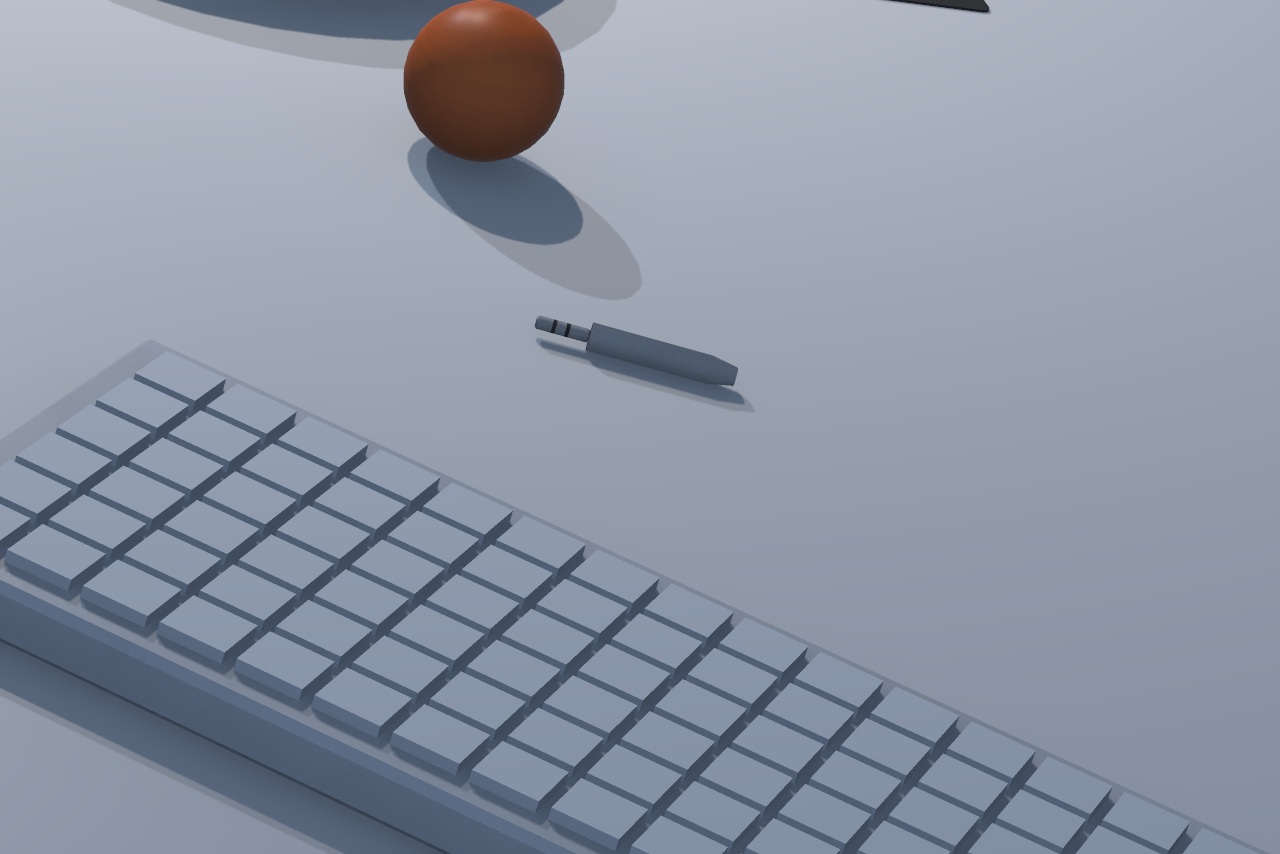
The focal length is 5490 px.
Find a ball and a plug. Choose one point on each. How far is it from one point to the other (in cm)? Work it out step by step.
Ball: pixel (483, 80), depth ≈ 143.5 cm
Plug: pixel (645, 351), depth ≈ 137.8 cm
Gap across the image ≈ 8.3 cm
Depth gap = 143.5 - 137.8 = 5.7 cm
Distance = sqrt(gap across the image^2 + depth gap^2) = sqrt(8.3^2 + 5.7^2) = 10.1 cm
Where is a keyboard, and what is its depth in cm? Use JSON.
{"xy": [480, 653], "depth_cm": 120.5}
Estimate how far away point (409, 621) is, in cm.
120.2
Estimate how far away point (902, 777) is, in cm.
120.3
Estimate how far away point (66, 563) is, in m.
1.184
